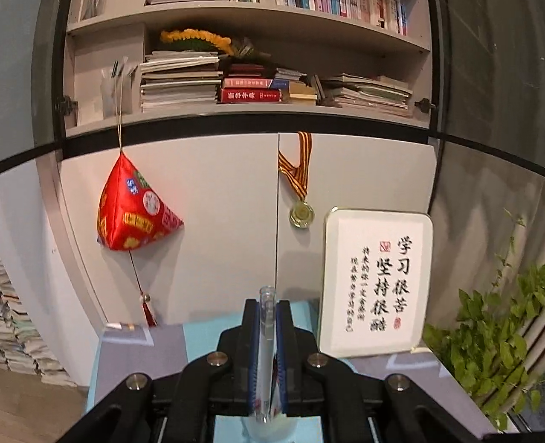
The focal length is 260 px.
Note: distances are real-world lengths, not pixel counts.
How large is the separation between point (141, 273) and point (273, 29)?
763mm

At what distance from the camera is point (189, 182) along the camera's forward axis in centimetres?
55.2

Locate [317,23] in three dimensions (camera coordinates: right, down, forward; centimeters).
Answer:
(12.1, -53.4, 54.5)

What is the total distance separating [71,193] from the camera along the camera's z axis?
0.472 metres

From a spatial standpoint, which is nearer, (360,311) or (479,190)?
(360,311)

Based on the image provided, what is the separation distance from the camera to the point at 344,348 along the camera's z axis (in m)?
0.377

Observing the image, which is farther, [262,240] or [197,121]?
[262,240]

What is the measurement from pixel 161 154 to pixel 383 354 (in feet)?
1.897

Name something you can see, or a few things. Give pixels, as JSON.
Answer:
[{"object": "clear pen", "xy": [265, 347]}]

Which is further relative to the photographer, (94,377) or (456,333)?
(456,333)

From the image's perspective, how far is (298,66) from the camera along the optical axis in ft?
2.446

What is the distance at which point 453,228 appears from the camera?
0.759 m

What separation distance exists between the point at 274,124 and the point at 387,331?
486 mm

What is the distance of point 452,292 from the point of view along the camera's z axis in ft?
2.479

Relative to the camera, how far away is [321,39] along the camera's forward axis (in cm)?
68.8

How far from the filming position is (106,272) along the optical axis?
57.1 centimetres

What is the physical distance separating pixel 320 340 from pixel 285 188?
0.364 m

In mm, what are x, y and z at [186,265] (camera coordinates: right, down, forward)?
(-216, 109, 630)
